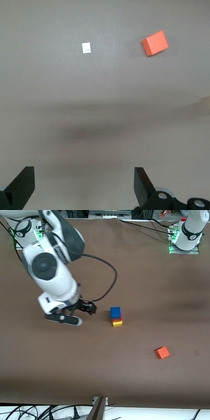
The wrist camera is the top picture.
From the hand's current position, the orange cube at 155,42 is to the right.
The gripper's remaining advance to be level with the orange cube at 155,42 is 33.8 cm.
